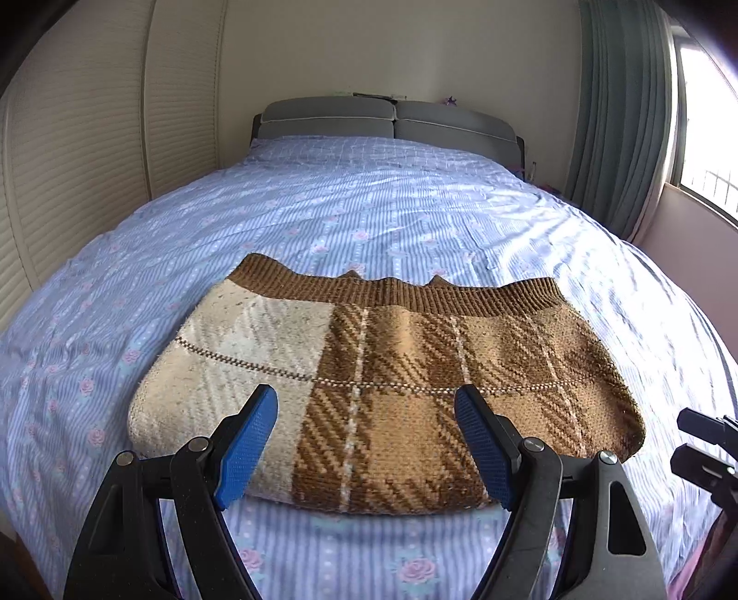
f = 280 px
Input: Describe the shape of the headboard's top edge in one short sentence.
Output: The top edge is gently curved, with rounded outer corners.
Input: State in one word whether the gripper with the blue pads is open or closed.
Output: Open
Input: How far are the blue floral bedsheet seen at 369,208 and the spot at pixel 227,361 from each other?
Output: approximately 41.3 centimeters
Input: Is distance camera to the plaid knit sweater seen at 388,393 smaller than 10 centimeters? Write 1 for yes and 0 for no.
Output: 0
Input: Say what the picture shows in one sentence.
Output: A brown and cream plaid knit garment lies on a bed with a blue striped floral sheet, with black gripper fingers with blue pads in front of it.
